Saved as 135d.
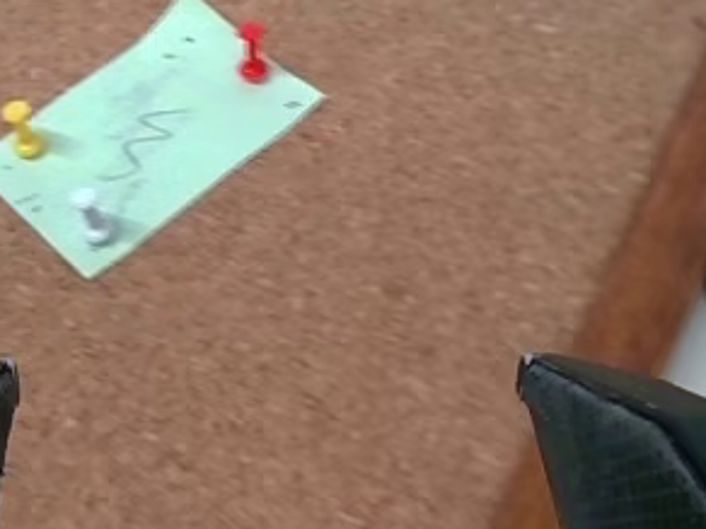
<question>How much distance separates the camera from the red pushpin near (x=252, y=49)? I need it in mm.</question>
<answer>238</answer>
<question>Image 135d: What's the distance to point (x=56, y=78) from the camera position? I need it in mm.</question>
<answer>244</answer>
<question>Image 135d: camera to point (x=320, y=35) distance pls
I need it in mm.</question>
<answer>254</answer>
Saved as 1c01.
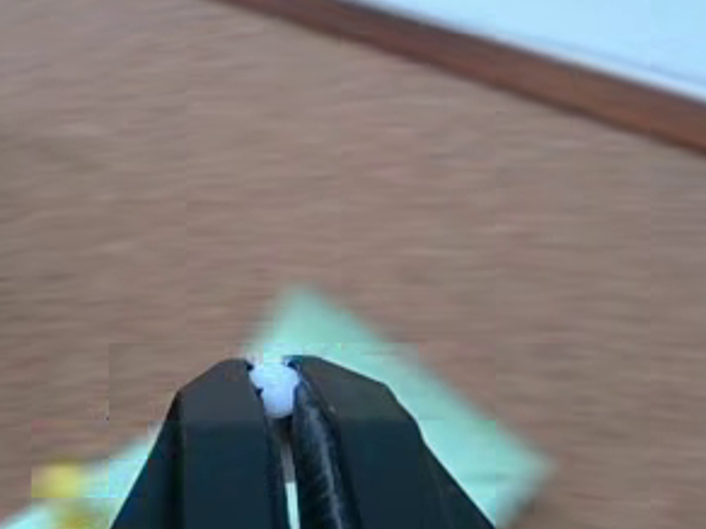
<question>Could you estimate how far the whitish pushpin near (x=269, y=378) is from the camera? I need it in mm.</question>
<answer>94</answer>
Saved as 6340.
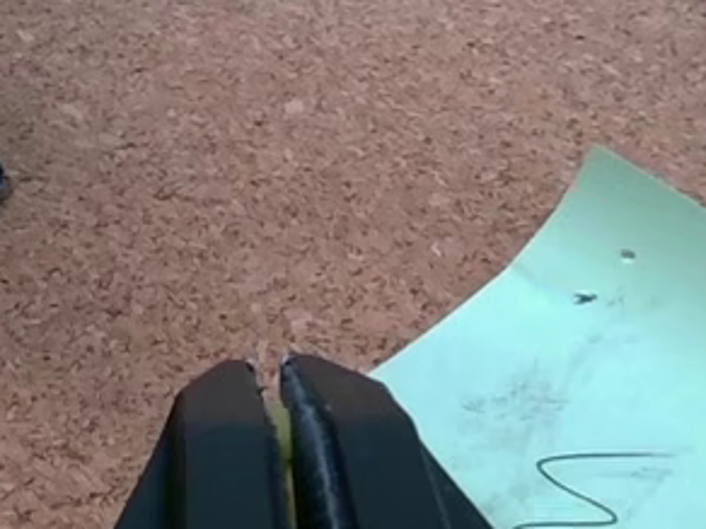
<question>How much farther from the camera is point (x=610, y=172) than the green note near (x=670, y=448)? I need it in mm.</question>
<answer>31</answer>
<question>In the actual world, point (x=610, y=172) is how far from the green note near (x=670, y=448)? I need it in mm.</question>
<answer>46</answer>
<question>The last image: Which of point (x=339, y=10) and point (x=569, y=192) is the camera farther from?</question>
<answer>point (x=339, y=10)</answer>
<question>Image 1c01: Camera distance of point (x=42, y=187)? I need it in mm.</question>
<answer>214</answer>
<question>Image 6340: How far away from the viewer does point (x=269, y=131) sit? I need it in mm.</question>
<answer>150</answer>
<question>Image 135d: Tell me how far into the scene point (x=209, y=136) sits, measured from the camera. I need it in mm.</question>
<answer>233</answer>
